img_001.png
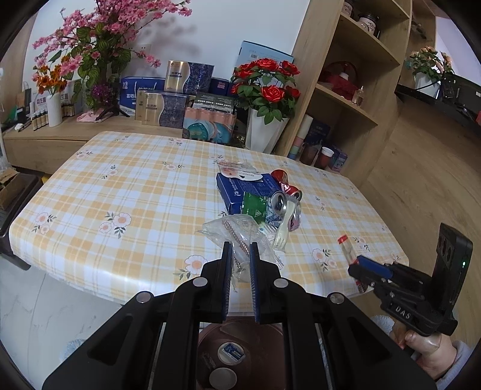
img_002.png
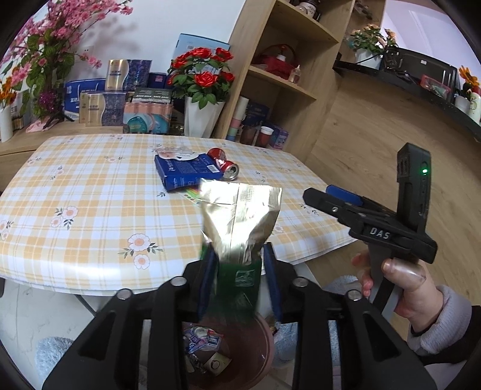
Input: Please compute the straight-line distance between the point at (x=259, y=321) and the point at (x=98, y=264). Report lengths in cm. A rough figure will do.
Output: Approx. 36 centimeters
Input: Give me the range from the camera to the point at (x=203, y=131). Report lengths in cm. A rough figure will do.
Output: Approx. 75 centimeters
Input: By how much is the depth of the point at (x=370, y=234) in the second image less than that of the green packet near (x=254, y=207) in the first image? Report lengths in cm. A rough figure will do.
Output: 25 centimeters
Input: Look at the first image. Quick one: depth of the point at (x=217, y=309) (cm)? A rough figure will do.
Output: Approx. 6 centimeters
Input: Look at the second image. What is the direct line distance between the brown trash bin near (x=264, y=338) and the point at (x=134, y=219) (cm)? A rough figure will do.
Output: Approx. 39 centimeters
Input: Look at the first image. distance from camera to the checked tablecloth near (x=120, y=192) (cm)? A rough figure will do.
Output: Approx. 36 centimeters
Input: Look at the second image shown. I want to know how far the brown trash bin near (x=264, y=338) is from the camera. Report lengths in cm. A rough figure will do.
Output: Approx. 34 centimeters
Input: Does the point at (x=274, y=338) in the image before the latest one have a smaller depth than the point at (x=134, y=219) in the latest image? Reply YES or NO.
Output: NO
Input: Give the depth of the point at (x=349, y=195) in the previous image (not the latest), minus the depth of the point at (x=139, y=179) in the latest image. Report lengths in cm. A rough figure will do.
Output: 29 centimeters
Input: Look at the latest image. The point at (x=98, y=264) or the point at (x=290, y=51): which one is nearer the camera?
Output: The point at (x=98, y=264)
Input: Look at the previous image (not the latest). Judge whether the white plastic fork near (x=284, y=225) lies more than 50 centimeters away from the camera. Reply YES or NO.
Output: NO
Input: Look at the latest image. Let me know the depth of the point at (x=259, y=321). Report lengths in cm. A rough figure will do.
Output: Approx. 37 centimeters
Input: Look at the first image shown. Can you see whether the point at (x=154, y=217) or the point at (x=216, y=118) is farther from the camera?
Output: The point at (x=216, y=118)
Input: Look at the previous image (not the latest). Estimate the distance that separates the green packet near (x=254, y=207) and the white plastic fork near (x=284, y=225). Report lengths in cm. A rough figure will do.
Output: Approx. 7 centimeters
